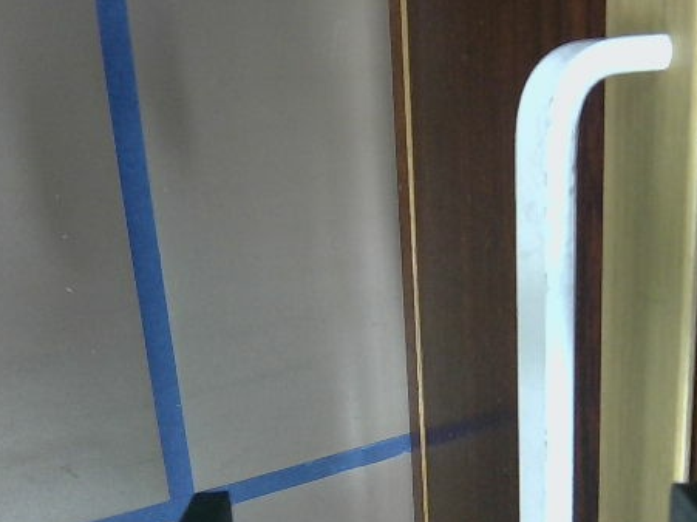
* **extra camera distance the spot at (271, 516) compared to the spot at (688, 42):** 18.3 centimeters
* **extra camera distance the spot at (95, 94) compared to the spot at (686, 423):** 10.2 centimeters
* **extra camera distance the spot at (333, 291) compared to the spot at (643, 128):** 15.6 centimeters
